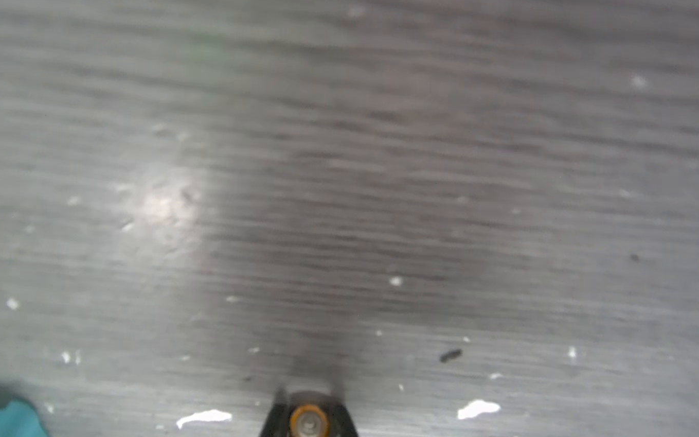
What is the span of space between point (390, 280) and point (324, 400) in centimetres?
4.0

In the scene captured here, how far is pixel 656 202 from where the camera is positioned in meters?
0.07

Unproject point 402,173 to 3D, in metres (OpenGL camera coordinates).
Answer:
(0.009, 0.007, -0.064)

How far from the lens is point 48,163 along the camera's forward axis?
5.5 cm

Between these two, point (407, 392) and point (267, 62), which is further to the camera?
point (407, 392)

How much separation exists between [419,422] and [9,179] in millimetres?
110

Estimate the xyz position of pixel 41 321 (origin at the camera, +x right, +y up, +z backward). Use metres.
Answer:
(-0.070, -0.022, -0.071)

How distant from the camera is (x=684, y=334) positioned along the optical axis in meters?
0.09

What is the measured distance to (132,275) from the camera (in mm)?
68

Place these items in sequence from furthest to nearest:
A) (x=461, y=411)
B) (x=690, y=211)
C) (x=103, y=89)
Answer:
1. (x=461, y=411)
2. (x=690, y=211)
3. (x=103, y=89)

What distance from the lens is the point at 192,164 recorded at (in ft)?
0.19

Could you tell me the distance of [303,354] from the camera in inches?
3.26

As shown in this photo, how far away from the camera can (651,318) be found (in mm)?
88

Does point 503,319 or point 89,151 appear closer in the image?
point 89,151

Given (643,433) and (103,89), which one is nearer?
(103,89)

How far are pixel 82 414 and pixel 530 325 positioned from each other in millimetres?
118

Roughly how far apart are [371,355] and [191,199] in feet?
0.18

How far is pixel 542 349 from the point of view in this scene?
0.293ft

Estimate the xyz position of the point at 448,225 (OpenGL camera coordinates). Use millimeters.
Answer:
(19, -1, -70)

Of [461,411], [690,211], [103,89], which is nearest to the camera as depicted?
[103,89]

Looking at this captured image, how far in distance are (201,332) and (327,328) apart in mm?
29

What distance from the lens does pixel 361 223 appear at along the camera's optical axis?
0.223 feet

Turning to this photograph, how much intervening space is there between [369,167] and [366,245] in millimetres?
16
